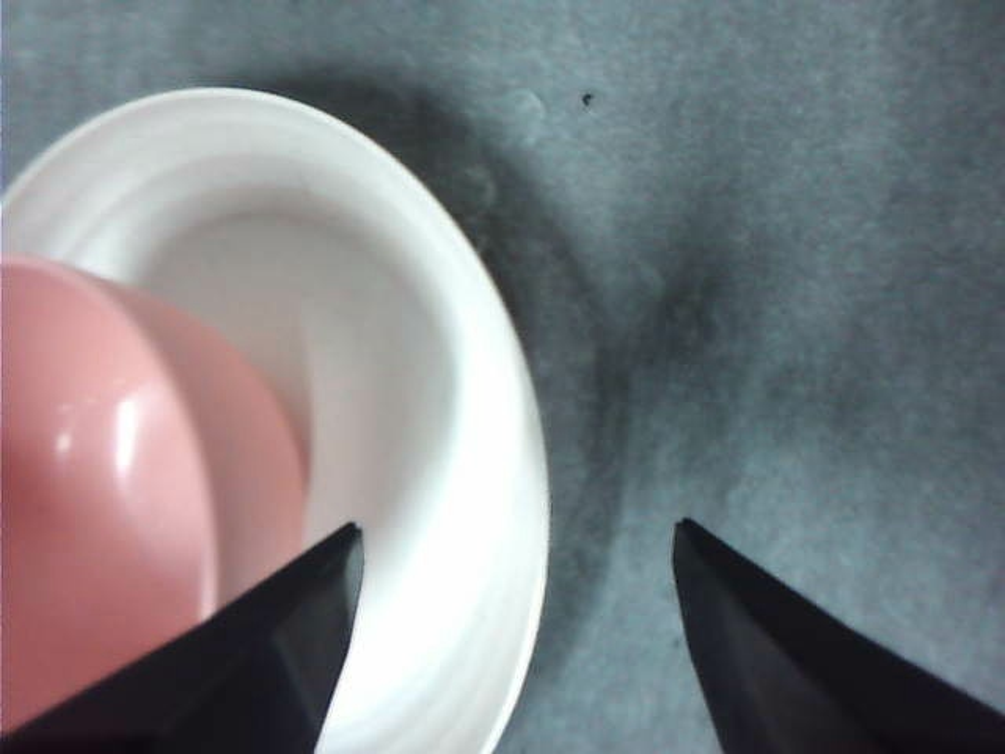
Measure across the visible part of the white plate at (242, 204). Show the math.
Physical span: about 17.3 cm
Edge pixels: (144, 98), (517, 693)
Apparent span = sqrt((517 - 144)^2 + (693 - 98)^2) = 702 px
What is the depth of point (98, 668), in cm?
18.9
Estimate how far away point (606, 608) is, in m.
0.166
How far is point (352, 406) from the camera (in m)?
0.189
